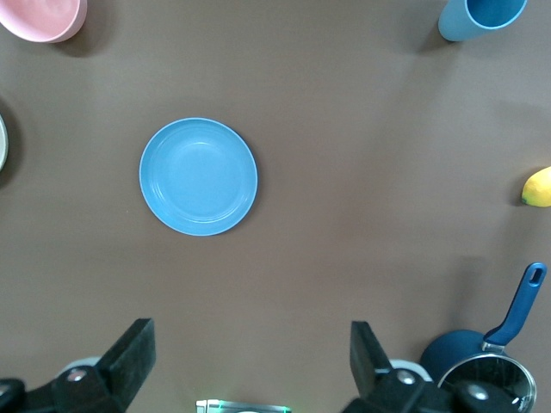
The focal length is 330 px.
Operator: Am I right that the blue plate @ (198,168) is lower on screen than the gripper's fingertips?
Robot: No
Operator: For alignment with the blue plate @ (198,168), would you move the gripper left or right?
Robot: Left
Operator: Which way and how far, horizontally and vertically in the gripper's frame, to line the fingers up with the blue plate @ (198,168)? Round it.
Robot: Left by 12 centimetres, up by 8 centimetres
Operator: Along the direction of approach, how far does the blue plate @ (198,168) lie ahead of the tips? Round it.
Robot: About 42 centimetres
